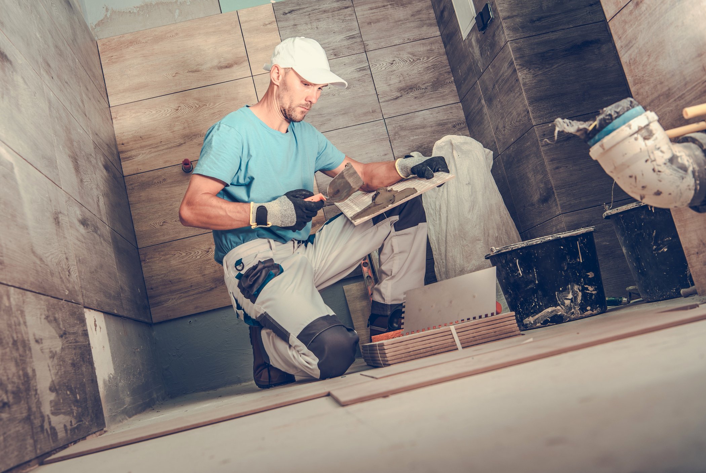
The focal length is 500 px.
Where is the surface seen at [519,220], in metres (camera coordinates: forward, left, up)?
(2.59, -0.87, 0.08)

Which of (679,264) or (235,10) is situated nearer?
(679,264)

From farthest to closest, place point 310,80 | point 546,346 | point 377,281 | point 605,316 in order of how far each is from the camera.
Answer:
point 377,281
point 310,80
point 605,316
point 546,346

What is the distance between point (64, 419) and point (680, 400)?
52.8 inches

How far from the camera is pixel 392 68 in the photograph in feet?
9.95

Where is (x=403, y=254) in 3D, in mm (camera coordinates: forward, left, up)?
(2158, -222, -80)

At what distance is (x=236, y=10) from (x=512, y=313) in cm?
249

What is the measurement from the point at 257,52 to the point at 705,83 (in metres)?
2.41

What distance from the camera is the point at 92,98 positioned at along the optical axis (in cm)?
254

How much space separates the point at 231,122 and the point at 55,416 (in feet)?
3.93

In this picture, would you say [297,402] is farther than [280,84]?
No

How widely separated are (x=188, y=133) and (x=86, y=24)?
86 cm

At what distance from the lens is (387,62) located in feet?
9.95

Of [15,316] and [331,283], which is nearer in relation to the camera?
[15,316]

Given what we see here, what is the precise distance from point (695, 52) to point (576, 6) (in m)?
1.40

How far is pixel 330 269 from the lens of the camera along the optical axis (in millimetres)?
2135

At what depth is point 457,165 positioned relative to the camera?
7.93 ft

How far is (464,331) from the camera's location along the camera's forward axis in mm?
1582

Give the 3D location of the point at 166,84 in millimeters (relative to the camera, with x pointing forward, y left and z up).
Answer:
(2943, 1106, 906)

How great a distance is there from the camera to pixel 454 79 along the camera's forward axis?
305cm

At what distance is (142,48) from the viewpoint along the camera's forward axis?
297 centimetres

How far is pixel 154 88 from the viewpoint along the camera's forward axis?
2936 mm

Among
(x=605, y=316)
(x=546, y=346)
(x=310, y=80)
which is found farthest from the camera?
(x=310, y=80)
